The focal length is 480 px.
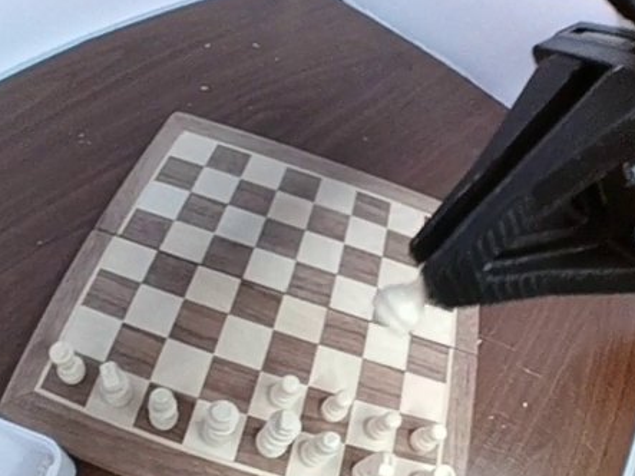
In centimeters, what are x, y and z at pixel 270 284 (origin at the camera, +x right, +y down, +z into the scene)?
(-3.2, 3.1, 32.4)

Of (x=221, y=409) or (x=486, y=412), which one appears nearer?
(x=221, y=409)

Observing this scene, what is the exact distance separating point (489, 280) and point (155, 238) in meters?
0.253

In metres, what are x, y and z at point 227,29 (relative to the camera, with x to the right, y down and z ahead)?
(-0.113, -0.260, 0.558)

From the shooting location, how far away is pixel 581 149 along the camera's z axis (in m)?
0.103

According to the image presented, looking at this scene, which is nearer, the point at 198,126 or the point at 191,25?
the point at 198,126

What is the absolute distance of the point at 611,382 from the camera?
37.7 cm

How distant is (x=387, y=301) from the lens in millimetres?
159

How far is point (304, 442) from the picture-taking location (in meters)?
0.264

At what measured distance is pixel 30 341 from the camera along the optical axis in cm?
25.7

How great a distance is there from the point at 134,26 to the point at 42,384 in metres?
0.446

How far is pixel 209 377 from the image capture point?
0.275 meters

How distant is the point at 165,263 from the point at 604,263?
0.875 feet

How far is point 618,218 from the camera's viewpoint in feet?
0.391

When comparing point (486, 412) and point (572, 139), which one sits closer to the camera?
point (572, 139)

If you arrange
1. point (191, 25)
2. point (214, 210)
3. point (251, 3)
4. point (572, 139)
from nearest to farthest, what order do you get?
point (572, 139) → point (214, 210) → point (191, 25) → point (251, 3)

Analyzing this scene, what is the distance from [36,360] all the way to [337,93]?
0.404 m

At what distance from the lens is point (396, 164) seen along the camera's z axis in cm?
47.3

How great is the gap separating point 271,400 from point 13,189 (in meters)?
0.274

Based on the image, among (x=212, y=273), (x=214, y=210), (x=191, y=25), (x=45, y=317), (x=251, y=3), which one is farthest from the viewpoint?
(x=251, y=3)

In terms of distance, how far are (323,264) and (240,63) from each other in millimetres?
289

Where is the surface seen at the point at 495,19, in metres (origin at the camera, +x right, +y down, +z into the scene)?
(0.249, -0.316, 0.612)

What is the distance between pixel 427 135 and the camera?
519 mm
